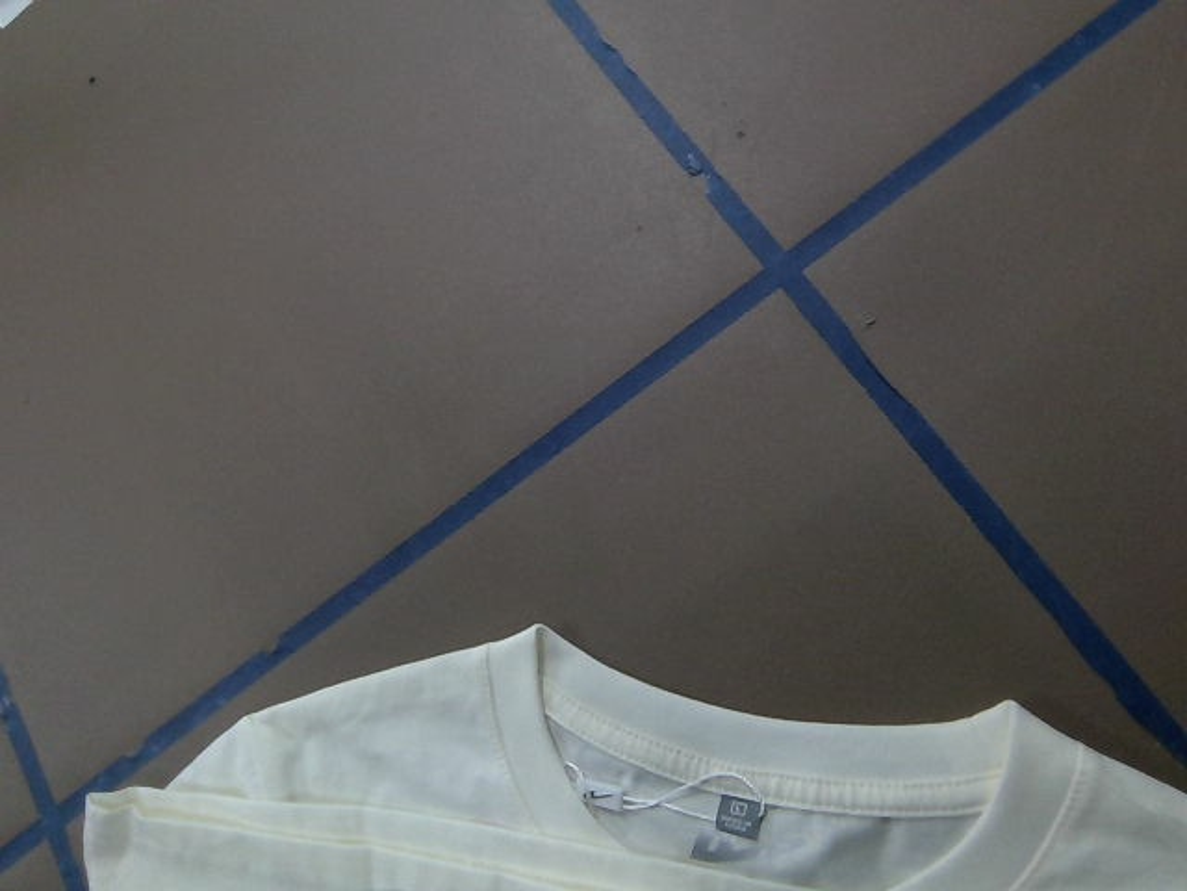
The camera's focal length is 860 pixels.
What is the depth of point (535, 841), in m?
0.31
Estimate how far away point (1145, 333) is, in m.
0.29
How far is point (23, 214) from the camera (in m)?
0.45
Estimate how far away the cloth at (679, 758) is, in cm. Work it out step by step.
Physical size ≈ 33.8 cm
Edge pixels: (199, 758), (1108, 758)
Size in the image = 1108 − 199 = 909 px
Depth = focal length × physical size / size in the image = 860 × 33.8 / 909 = 32.0 cm
